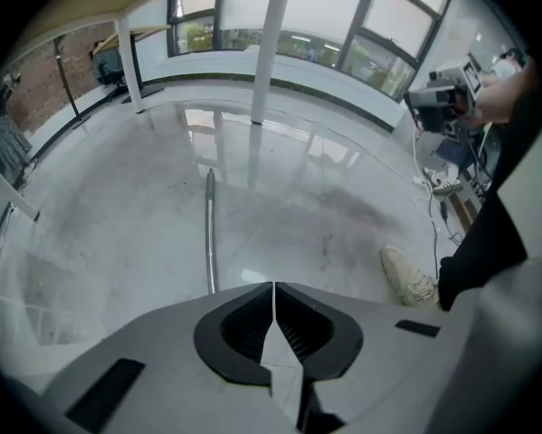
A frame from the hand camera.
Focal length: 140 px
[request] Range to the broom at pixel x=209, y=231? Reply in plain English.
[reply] The camera is 10.2 in from the broom at pixel x=209, y=231.
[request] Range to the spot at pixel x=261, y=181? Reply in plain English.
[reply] The camera is 14.2 in from the spot at pixel x=261, y=181.
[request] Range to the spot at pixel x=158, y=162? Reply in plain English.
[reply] The camera is 13.1 in from the spot at pixel x=158, y=162.
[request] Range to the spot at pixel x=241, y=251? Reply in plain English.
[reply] The camera is 10.1 in from the spot at pixel x=241, y=251.
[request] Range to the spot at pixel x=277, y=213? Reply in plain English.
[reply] The camera is 12.5 in from the spot at pixel x=277, y=213.
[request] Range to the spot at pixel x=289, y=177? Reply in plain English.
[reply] The camera is 15.3 in from the spot at pixel x=289, y=177.
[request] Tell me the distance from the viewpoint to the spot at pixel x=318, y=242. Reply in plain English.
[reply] It's roughly 11.7 in from the lens.
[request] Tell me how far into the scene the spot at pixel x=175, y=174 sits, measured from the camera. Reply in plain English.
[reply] Roughly 12.6 in from the viewpoint.
